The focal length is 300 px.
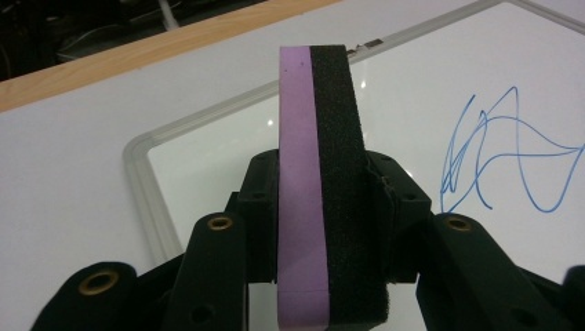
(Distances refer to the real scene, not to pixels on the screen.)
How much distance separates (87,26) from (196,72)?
1623mm

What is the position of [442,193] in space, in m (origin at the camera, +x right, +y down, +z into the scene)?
(0.100, 0.019, 0.200)

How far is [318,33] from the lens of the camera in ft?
1.096

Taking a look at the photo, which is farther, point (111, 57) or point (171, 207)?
point (111, 57)

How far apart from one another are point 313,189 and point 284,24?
0.316m

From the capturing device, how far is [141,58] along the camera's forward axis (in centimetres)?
35.0

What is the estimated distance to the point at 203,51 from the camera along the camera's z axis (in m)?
0.326

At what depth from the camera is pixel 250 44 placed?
328 mm

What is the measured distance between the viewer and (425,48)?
296mm

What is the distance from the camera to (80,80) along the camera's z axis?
33.3cm

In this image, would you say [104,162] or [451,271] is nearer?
[451,271]

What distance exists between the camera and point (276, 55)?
0.313 m

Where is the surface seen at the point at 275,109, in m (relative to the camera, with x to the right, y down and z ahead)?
(-0.015, -0.048, 0.254)

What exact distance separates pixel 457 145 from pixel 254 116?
0.523ft

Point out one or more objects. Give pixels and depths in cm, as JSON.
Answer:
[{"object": "purple-and-black eraser", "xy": [322, 186], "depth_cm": 8.8}, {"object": "scribble", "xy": [507, 156], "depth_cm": 21.6}]

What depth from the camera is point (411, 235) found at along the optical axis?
0.239 feet

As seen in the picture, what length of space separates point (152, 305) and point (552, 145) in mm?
275

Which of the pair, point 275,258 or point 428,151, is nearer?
point 275,258
